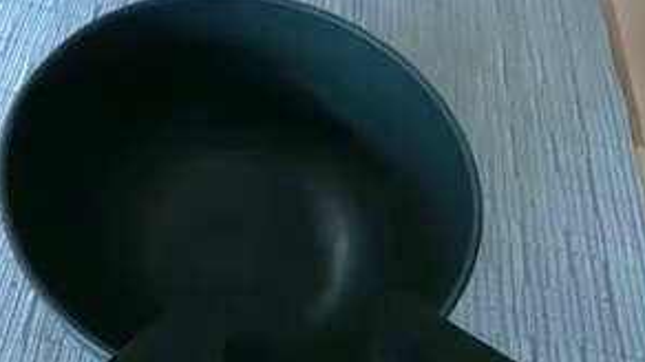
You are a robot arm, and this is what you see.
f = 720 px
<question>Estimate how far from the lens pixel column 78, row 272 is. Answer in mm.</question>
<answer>Depth: 241 millimetres.</answer>
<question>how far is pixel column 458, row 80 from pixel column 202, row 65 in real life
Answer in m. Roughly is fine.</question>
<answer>Roughly 0.15 metres in a straight line.</answer>
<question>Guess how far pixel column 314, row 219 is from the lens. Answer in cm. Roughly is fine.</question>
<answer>About 29 centimetres from the camera.</answer>
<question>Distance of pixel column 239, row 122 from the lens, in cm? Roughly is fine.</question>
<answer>Roughly 29 centimetres from the viewpoint.</answer>
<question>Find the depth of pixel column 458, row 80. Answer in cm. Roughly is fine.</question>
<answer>Maybe 38 centimetres.</answer>
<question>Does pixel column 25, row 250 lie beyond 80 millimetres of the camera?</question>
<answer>Yes.</answer>
